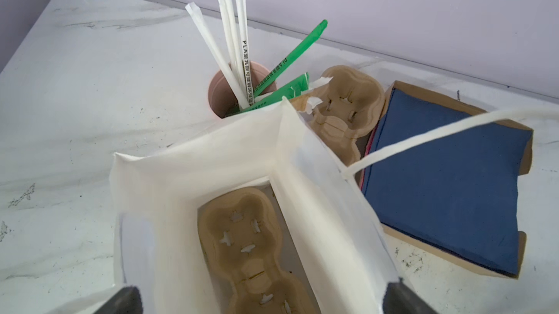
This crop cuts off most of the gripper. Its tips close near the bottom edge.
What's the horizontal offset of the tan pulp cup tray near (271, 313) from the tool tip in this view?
Looks like 1.6cm right.
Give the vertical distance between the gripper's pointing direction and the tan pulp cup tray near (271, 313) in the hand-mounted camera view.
Roughly 23.5cm down.
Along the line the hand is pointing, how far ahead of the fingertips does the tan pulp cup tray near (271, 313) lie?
Around 14.5cm forward.
